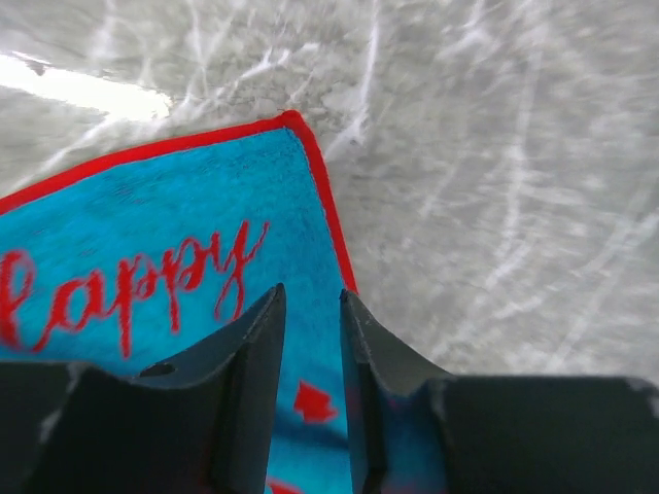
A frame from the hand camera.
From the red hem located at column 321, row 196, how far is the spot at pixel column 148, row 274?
3.9 inches
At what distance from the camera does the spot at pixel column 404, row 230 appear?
9.6 inches
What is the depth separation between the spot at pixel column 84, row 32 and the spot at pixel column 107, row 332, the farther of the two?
1.3 inches
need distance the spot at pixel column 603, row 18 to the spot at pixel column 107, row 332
13.5 inches
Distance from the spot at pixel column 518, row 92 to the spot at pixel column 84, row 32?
9.1 inches
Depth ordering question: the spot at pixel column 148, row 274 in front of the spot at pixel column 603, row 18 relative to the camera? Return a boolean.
true
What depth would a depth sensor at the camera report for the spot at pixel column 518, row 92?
9.6 inches
